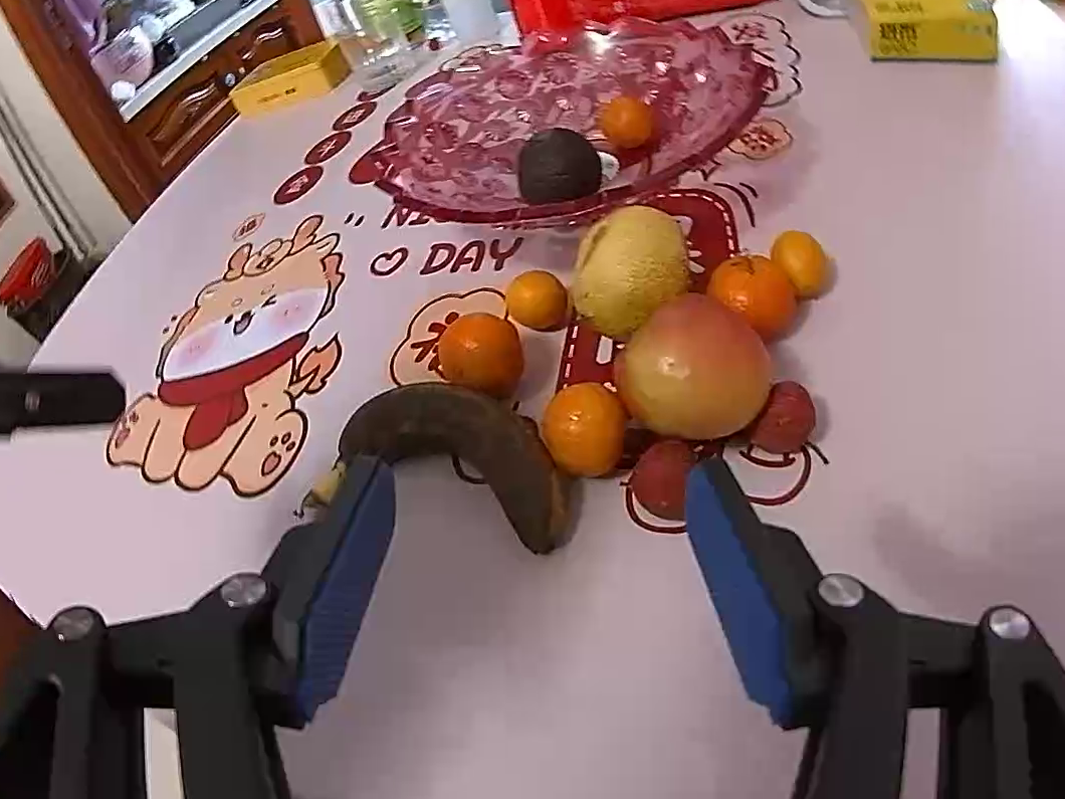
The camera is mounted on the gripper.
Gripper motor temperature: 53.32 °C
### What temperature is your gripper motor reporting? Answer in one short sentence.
My gripper motor is reporting 53.32 °C.

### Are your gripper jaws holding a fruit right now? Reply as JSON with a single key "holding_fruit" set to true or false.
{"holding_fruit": false}

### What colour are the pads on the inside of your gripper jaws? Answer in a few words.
Blue

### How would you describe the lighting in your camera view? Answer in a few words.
Bright, with some glare

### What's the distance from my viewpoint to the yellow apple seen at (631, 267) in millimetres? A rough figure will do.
281 mm

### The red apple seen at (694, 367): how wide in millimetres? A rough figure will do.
61 mm

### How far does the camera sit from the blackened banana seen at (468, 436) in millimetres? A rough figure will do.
277 mm

